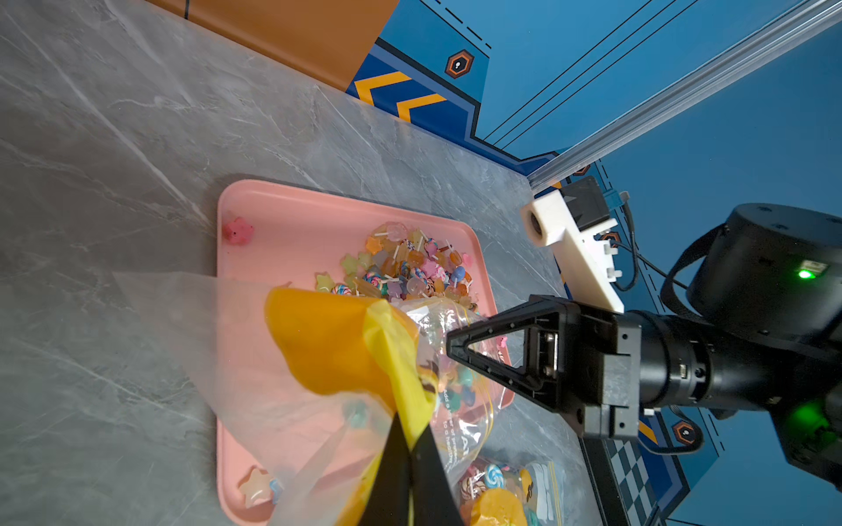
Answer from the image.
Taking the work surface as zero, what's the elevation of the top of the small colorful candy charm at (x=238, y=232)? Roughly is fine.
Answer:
17mm
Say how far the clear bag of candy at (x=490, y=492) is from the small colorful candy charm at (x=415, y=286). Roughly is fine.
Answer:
231mm
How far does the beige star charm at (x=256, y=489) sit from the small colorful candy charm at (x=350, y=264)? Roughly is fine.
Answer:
198mm
